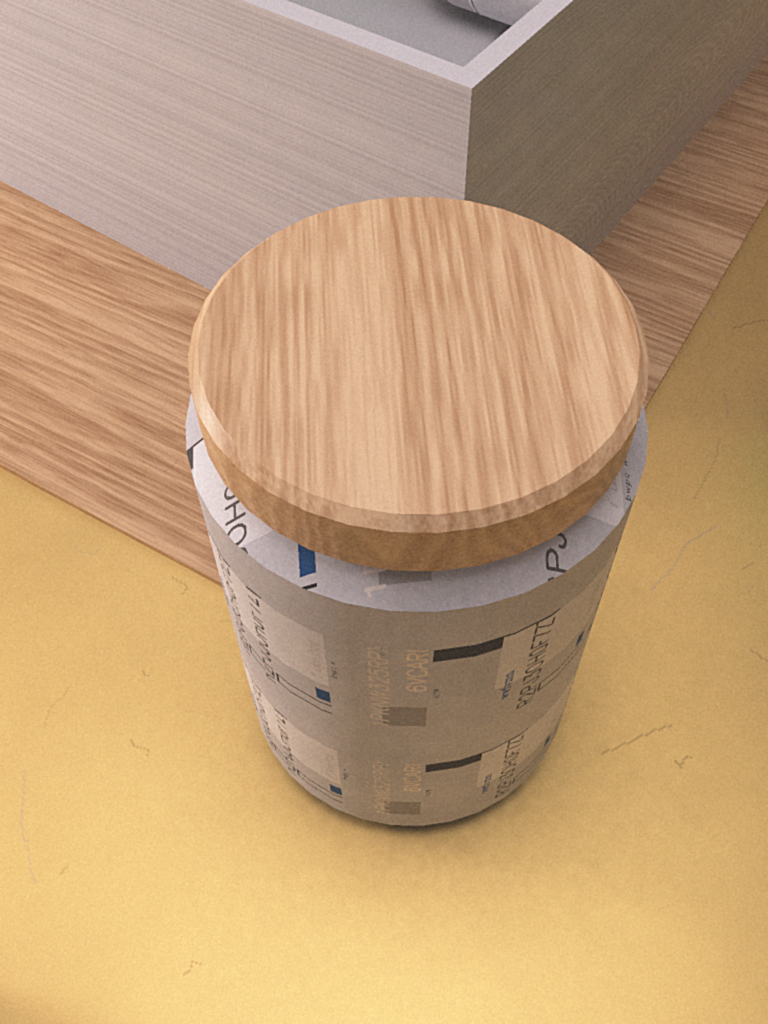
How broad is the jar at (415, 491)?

around 7.6cm

